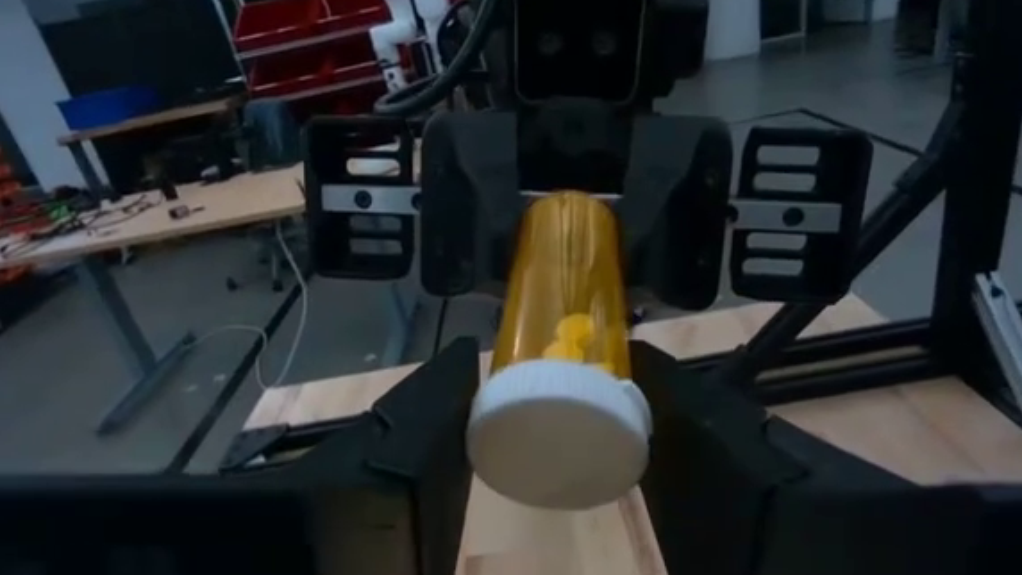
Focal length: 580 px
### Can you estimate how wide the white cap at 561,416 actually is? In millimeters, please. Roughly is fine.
26 millimeters

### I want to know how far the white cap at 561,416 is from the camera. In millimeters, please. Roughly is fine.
82 millimeters

